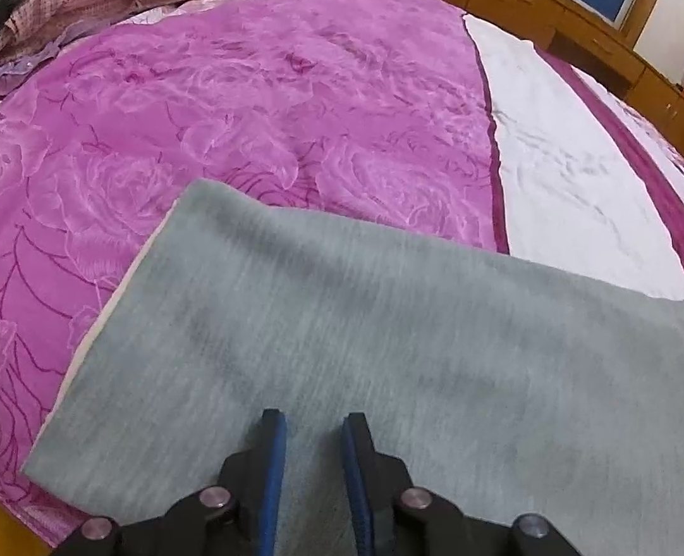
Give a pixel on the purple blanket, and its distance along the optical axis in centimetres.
(231, 113), 23.0 centimetres
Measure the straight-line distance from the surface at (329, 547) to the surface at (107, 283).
11.7 centimetres
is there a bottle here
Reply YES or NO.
NO
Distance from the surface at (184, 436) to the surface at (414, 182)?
18.7 centimetres
